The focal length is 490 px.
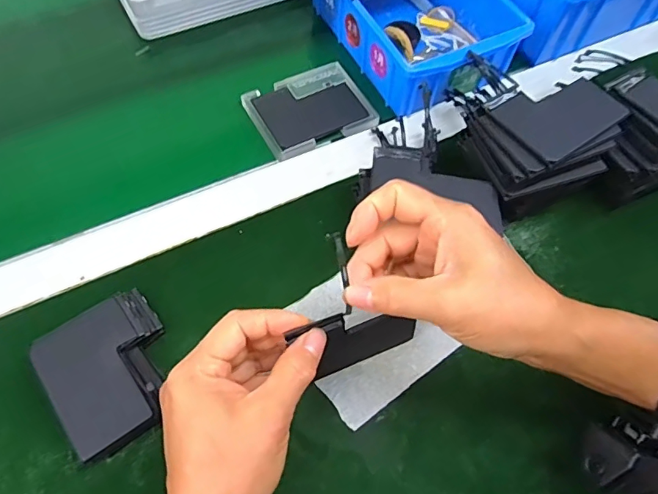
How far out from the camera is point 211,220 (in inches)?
15.35

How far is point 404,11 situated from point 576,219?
0.938ft

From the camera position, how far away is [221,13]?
50.3cm

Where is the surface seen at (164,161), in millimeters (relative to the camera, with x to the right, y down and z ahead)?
(-195, -101, 591)

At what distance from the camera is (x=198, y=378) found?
0.242m

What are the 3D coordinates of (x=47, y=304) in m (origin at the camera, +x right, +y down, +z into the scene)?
(-0.201, 0.042, 0.353)

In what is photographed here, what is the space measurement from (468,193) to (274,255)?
15.3 cm

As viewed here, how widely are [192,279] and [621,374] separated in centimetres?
28.6

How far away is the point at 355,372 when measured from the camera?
1.095 feet

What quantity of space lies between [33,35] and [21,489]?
44.1 centimetres

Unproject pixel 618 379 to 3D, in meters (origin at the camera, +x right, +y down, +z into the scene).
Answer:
(0.160, 0.073, 0.261)

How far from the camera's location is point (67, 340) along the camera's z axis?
31.8 centimetres

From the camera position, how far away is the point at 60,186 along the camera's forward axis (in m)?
0.539

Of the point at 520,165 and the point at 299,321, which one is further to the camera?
the point at 520,165

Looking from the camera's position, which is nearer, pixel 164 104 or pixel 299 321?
pixel 299 321

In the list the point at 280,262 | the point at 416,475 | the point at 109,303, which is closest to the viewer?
the point at 416,475

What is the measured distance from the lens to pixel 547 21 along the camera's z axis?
45.9 cm

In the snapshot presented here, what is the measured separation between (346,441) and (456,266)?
14.3 cm

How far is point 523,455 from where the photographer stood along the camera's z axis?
1.012ft

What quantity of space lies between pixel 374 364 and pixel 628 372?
154 mm

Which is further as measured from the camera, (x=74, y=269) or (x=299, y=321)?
(x=74, y=269)

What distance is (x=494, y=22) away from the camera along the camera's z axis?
46.9cm

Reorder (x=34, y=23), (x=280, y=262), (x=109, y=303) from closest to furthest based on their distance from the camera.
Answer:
(x=109, y=303)
(x=280, y=262)
(x=34, y=23)
